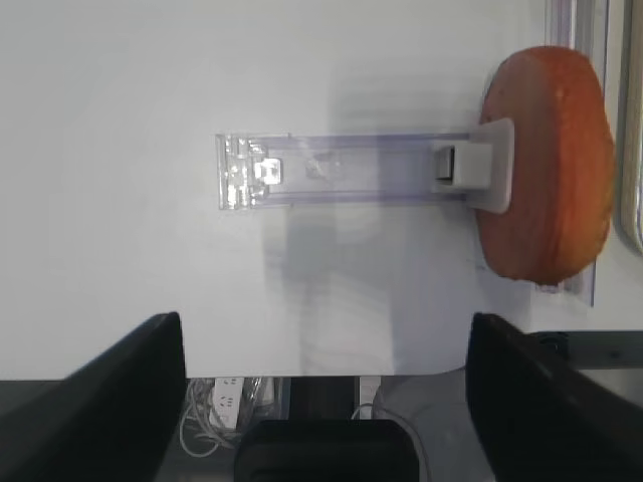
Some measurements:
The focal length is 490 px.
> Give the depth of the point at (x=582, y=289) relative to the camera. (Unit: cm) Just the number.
26.1
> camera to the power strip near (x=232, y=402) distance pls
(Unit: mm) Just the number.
273
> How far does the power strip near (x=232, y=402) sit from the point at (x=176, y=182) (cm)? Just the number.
12.4
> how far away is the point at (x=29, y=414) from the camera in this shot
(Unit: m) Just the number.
0.073
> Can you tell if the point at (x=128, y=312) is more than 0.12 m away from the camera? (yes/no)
Yes.
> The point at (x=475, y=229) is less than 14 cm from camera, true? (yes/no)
No.
